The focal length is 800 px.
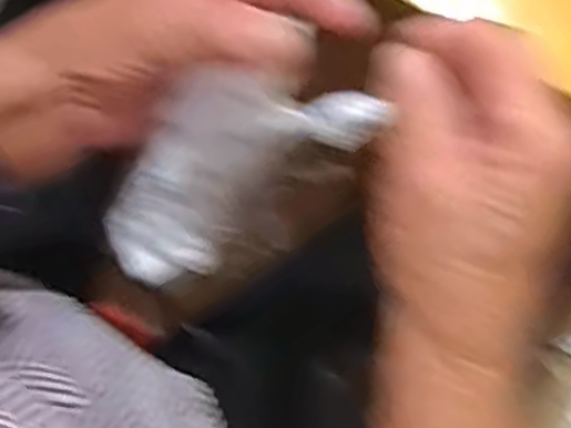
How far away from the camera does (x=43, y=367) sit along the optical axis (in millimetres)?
351

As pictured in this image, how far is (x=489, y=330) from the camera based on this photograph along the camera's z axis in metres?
0.266

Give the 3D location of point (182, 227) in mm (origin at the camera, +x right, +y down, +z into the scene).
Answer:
(-48, 5, 364)

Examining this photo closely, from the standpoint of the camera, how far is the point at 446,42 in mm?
286

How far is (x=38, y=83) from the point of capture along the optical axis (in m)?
0.297

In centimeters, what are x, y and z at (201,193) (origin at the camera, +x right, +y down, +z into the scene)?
(-3.7, -1.0, 34.3)

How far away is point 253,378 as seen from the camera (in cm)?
46.3

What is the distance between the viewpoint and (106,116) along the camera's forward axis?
317 mm

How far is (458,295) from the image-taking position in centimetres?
26.6

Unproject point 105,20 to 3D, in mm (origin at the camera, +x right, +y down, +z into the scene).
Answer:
(-69, -74, 298)

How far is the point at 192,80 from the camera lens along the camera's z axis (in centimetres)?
31.5

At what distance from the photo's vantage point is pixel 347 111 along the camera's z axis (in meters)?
0.310
